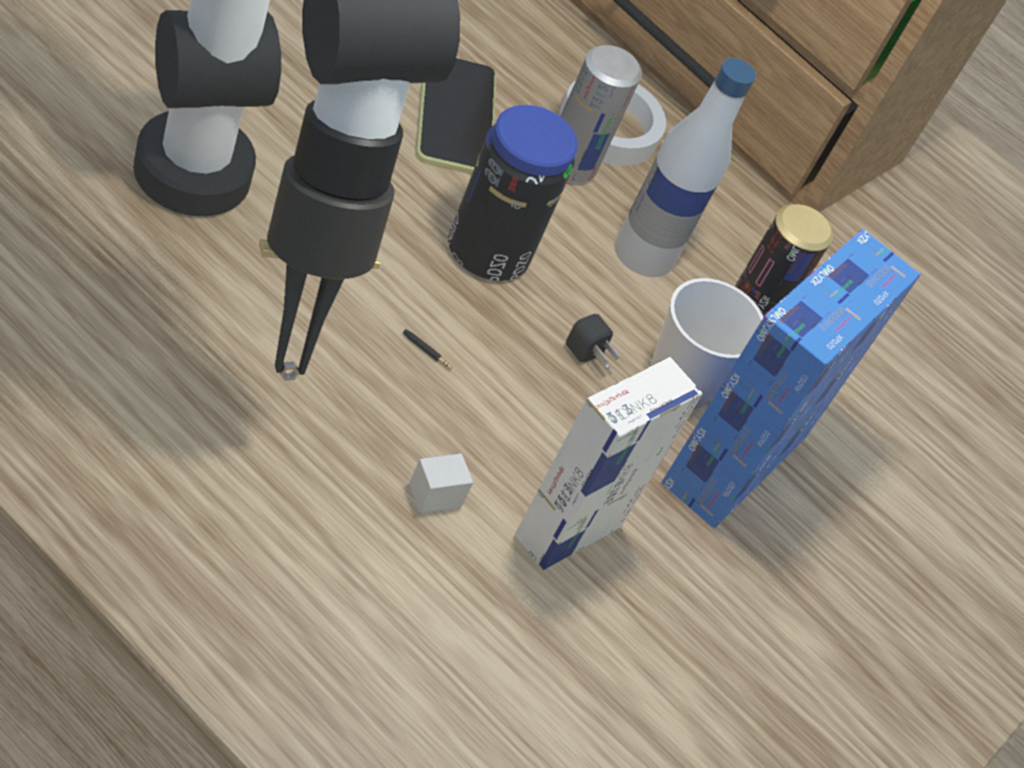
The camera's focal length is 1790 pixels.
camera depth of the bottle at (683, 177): 1.54 metres
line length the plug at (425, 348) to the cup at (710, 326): 0.25 metres
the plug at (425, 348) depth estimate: 1.50 metres
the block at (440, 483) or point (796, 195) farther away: point (796, 195)
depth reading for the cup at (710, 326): 1.56 metres
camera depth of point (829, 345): 1.33 metres
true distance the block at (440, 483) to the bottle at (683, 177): 0.36 metres
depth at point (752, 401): 1.38 metres
